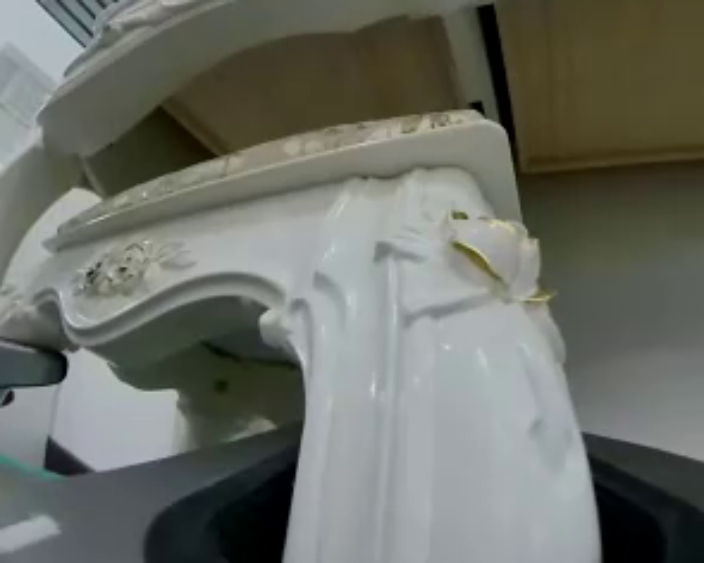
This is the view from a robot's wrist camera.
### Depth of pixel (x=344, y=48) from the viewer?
26.4 cm

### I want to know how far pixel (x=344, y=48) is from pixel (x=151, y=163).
26.2 cm

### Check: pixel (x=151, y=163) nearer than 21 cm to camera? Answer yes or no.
No

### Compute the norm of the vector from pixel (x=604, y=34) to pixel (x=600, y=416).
38.8 cm

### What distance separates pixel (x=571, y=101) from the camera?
26.4 cm

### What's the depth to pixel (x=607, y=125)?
27.8 cm

